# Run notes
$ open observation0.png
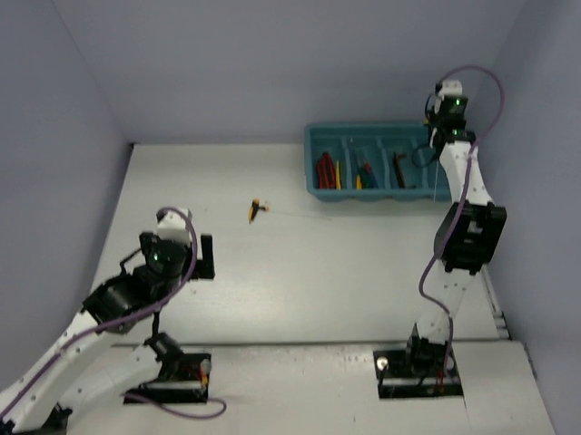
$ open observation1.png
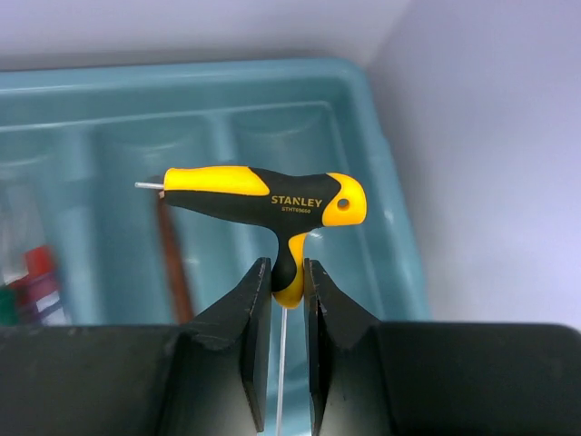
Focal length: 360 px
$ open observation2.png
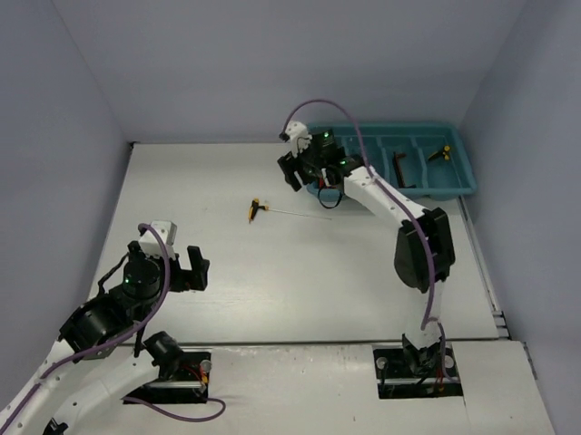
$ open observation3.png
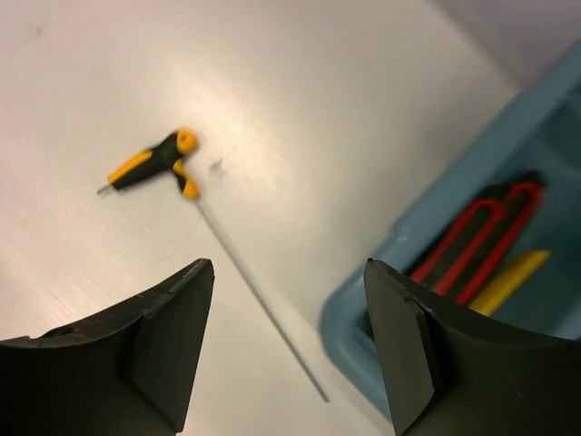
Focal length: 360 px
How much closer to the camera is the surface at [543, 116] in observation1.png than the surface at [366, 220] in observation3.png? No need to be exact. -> 0.11 meters
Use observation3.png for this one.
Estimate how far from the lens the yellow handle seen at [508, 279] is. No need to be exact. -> 0.29 meters
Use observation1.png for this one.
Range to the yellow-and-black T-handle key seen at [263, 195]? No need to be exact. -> 0.13 meters
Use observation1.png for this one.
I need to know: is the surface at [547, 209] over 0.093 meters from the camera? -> yes
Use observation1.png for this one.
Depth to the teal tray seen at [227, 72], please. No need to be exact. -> 0.29 meters
